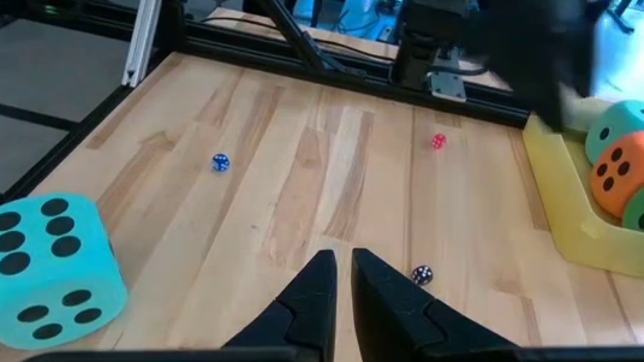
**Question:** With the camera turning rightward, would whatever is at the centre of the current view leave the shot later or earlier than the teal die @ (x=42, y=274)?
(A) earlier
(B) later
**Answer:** B

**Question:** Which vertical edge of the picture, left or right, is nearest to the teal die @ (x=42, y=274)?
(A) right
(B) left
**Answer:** B

